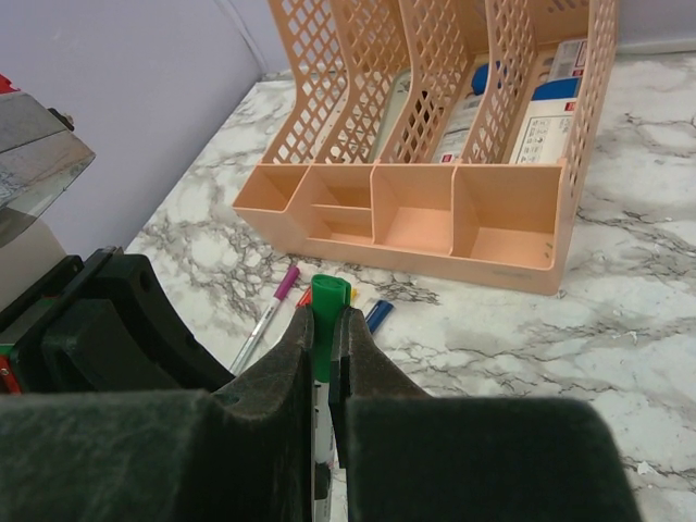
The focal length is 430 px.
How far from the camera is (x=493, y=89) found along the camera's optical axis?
397mm

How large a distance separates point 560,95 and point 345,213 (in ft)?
0.810

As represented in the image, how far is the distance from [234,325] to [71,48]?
481mm

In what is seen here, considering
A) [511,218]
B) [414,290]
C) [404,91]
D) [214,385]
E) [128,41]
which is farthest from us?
[128,41]

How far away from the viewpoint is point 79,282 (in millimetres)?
140

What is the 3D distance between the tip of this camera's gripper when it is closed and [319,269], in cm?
33.7

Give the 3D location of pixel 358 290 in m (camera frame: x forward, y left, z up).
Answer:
(0.443, -0.009, -0.029)

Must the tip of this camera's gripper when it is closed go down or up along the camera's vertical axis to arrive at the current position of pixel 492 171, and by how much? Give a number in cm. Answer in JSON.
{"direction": "up", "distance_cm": 9.1}

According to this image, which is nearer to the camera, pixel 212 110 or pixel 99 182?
pixel 99 182

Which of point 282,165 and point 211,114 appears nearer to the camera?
point 282,165

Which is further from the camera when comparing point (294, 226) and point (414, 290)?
point (294, 226)

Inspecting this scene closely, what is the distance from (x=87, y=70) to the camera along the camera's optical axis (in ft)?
2.072

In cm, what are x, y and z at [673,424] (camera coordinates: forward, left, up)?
(27.2, -20.8, -10.4)

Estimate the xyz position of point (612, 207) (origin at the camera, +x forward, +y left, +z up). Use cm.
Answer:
(36.9, -22.9, 4.9)

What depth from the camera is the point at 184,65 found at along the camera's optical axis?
73.7 cm

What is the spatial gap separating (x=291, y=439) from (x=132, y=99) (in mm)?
776

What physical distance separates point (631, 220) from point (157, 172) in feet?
2.309

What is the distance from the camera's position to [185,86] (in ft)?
2.453

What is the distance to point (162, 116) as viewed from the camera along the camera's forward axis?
2.396 ft

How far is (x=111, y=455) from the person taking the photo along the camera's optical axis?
0.103 feet

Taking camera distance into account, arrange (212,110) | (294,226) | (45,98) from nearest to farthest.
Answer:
(294,226) → (45,98) → (212,110)

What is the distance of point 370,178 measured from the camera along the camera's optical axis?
41.9 cm

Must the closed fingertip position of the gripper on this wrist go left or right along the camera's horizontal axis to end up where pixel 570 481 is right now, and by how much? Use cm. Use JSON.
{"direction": "right", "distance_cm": 2.3}

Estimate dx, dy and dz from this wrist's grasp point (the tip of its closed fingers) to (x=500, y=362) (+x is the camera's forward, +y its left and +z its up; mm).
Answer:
(192, -127, -61)

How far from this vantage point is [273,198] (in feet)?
1.662

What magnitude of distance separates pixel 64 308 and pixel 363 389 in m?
0.105

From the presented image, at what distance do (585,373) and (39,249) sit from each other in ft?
1.094
